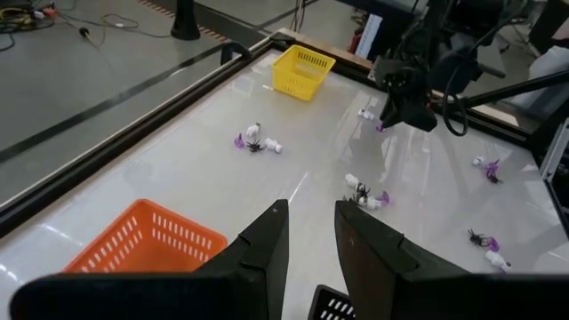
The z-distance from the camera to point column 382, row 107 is 700 mm.
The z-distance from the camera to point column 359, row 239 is 79 mm.
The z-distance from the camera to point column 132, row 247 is 323 mm.
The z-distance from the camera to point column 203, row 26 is 2912 mm.
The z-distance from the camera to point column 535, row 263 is 448 mm.
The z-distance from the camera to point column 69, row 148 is 1509 mm.
